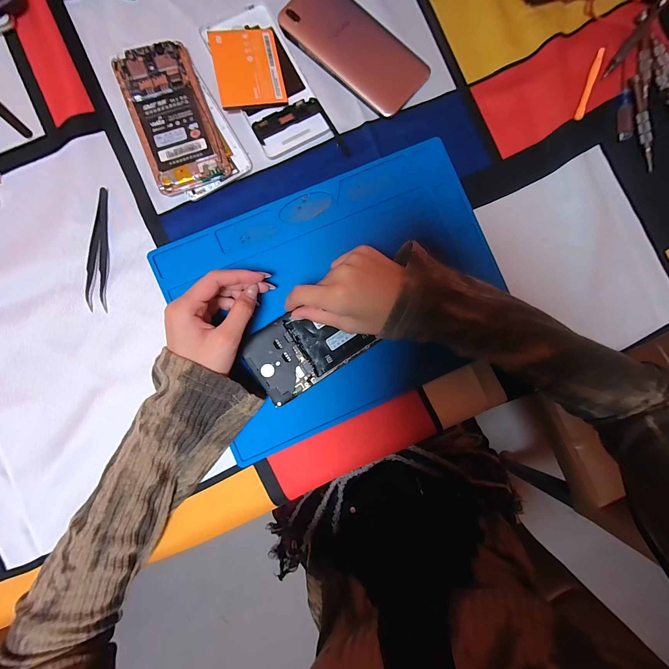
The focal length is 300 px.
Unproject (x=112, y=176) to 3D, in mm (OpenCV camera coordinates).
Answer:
(-219, -155, 300)

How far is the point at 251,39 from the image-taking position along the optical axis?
30.7 centimetres

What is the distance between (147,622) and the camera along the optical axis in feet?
3.382

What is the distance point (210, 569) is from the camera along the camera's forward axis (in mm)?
1052

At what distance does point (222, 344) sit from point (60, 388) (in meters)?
0.184

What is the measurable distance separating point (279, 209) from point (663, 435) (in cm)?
38.5

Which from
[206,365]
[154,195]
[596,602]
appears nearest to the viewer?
[206,365]

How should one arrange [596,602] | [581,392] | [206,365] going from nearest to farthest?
[206,365]
[581,392]
[596,602]

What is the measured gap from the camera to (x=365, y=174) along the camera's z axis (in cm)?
31.4

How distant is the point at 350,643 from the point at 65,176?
49.7cm

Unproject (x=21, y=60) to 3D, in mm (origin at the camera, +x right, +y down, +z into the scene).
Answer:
(-311, -271, 303)

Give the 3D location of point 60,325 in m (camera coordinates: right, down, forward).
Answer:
(-0.263, -0.009, 0.293)

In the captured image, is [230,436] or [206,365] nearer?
[206,365]

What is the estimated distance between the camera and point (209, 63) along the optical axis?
0.999 feet

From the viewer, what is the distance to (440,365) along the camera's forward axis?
12.30 inches

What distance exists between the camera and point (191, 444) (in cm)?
26.5

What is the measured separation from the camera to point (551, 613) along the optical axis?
0.816ft

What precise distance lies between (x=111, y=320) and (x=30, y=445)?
0.139 meters

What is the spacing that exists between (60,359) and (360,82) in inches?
16.09

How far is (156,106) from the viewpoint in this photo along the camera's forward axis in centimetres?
29.5

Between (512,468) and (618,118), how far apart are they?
94.1 centimetres

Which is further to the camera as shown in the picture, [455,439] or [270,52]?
[455,439]

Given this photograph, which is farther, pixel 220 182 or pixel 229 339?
pixel 220 182
